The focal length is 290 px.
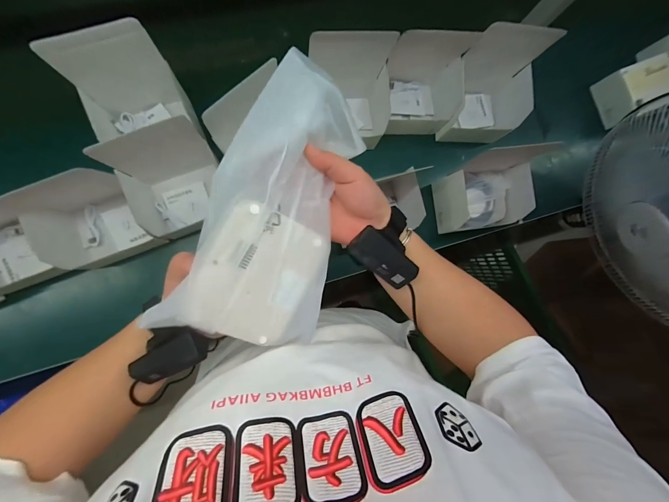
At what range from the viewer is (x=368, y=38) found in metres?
0.474

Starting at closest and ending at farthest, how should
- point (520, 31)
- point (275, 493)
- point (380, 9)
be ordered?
point (275, 493) → point (520, 31) → point (380, 9)

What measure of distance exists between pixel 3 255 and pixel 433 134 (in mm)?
880

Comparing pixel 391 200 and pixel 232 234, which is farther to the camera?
pixel 391 200

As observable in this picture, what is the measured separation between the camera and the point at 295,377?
0.247m

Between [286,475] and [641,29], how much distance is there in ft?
3.777

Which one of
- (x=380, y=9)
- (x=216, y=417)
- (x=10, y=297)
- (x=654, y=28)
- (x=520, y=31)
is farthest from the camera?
(x=654, y=28)

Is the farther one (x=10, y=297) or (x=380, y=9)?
(x=380, y=9)

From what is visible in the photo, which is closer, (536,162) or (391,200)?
(391,200)

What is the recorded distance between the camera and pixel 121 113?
553mm

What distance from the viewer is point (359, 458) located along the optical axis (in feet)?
0.636

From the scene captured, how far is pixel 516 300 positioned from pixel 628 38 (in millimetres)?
811

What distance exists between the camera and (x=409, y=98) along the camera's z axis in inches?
25.40

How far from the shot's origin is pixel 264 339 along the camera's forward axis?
29.6cm

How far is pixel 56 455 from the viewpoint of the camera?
0.853ft

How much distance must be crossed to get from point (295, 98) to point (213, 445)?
10.78 inches

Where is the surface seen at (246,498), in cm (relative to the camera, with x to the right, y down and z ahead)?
(-5.1, 14.4, 17.0)

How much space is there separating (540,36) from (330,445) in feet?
2.245

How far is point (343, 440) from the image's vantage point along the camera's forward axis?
0.204m

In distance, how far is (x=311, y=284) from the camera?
295mm

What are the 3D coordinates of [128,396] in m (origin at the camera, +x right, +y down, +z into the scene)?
(-0.216, 0.153, 0.307)

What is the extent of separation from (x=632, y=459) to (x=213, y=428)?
0.968ft

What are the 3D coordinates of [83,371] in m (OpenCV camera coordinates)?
(-0.241, 0.115, 0.282)
